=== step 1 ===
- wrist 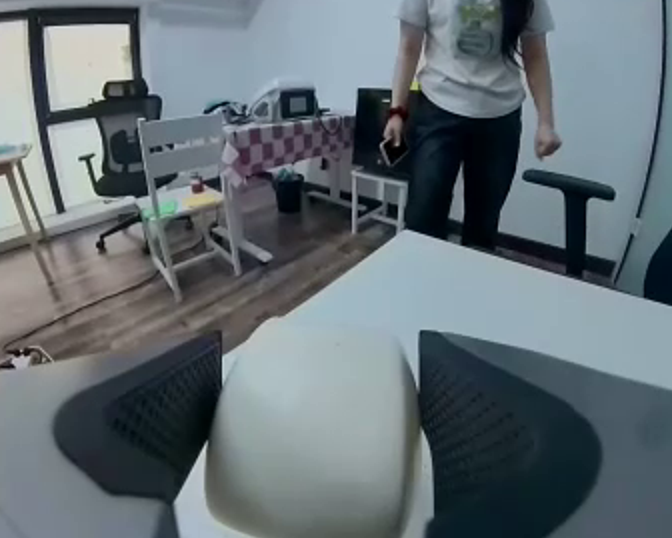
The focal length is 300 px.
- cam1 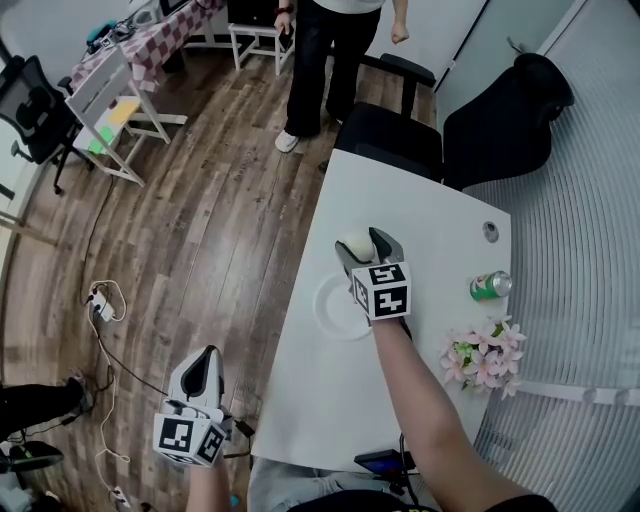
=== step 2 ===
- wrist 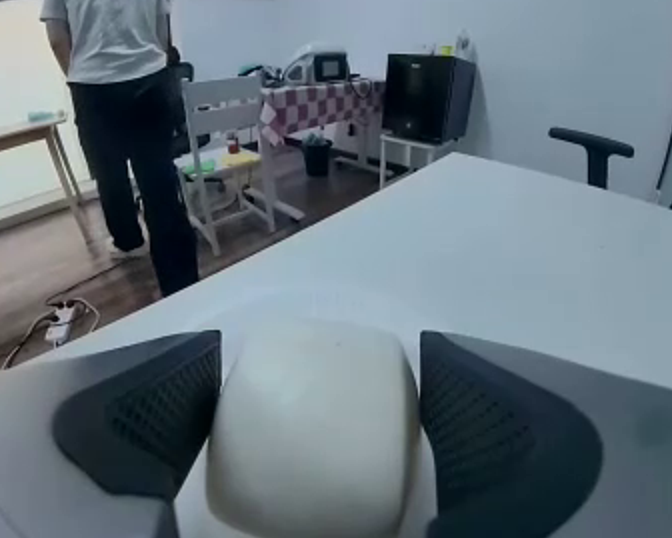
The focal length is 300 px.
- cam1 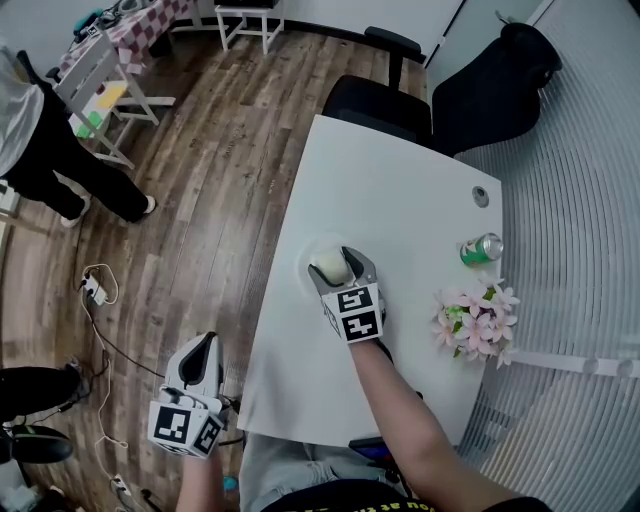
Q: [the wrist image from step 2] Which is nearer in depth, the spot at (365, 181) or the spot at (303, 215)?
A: the spot at (303, 215)
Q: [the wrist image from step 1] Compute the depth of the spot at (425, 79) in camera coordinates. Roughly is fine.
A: 84 centimetres
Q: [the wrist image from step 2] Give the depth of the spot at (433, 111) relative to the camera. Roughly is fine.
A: 147 centimetres
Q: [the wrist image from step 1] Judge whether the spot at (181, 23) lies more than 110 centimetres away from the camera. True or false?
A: true
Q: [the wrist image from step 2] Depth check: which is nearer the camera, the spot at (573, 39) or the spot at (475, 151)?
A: the spot at (573, 39)
